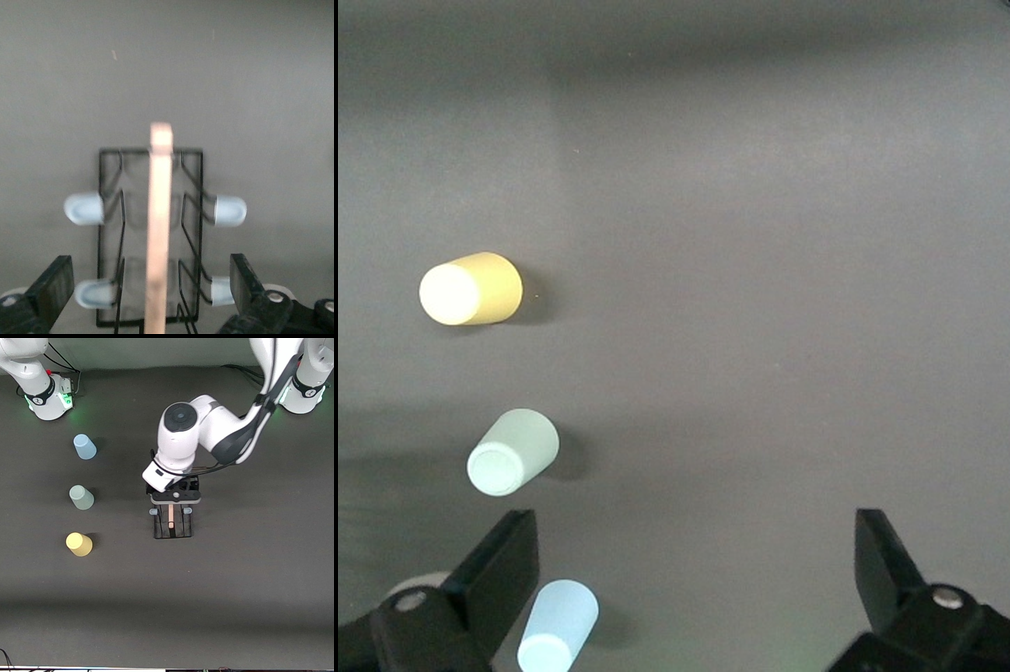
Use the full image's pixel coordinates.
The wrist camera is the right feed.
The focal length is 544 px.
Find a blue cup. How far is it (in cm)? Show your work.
Pixel: (556, 626)
Endpoints: (527, 619), (586, 638)
Span in pixels = sqrt((586 - 527)**2 + (638 - 619)**2) = 62 px
Physical span ~ 6.8 cm
Depth = focal length * physical span / span in pixels = 544 * 6.8 / 62 = 59.7 cm
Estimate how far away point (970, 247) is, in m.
0.577
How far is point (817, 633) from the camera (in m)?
0.657
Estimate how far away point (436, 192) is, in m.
0.565
